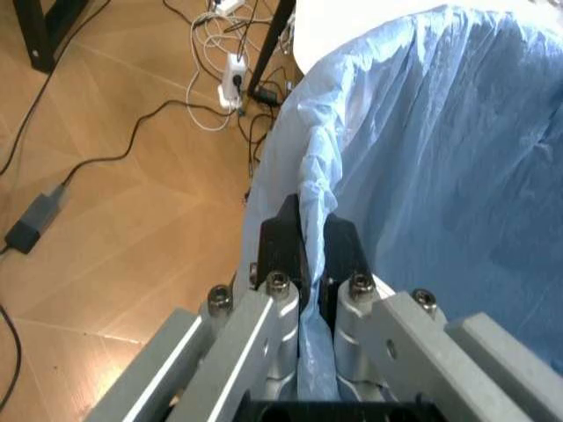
Compare the depth of the point at [200, 153] and the point at [319, 131]; which is closer to the camera?
Looks like the point at [319, 131].

Depth difference? the point at [208, 176] vs. the point at [42, 353]. (Unit: mm)
368 millimetres farther.

Depth-wise, which is further back, the point at [160, 230] or the point at [205, 173]?
I think the point at [205, 173].

distance from camera to the point at [115, 127] in mm?
Its depth is about 994 millimetres.

